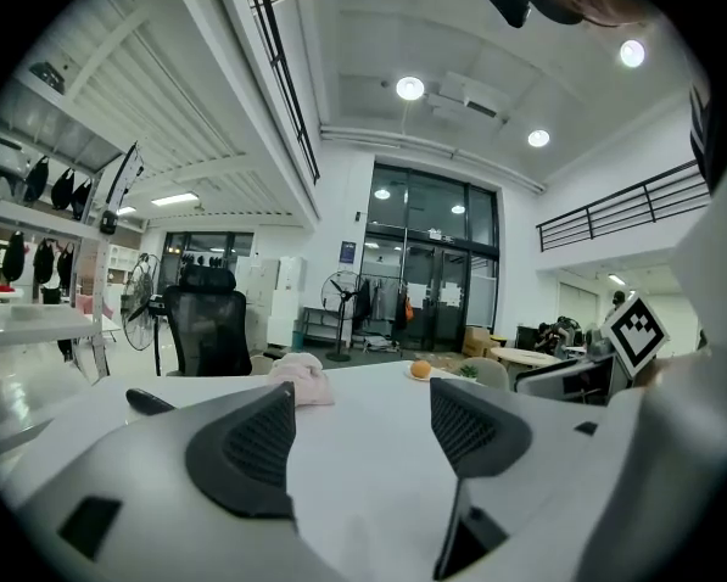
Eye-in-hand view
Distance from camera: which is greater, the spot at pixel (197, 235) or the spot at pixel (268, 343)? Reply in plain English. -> In terms of distance to the camera, between the spot at pixel (197, 235) and the spot at pixel (268, 343) the larger belongs to the spot at pixel (197, 235).
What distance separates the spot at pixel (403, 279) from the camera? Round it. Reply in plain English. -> The distance between the lens and the spot at pixel (403, 279) is 13 feet.
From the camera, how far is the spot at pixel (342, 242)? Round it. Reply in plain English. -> The spot at pixel (342, 242) appears at a camera distance of 12 feet.
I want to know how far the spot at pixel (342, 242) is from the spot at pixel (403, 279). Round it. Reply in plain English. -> distance from the spot at pixel (342, 242) to the spot at pixel (403, 279) is roughly 5 feet
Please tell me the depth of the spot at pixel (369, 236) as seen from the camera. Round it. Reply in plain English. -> Measured from the camera, the spot at pixel (369, 236) is 13 feet away.
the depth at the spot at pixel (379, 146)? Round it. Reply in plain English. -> The spot at pixel (379, 146) sits 13 feet from the camera.
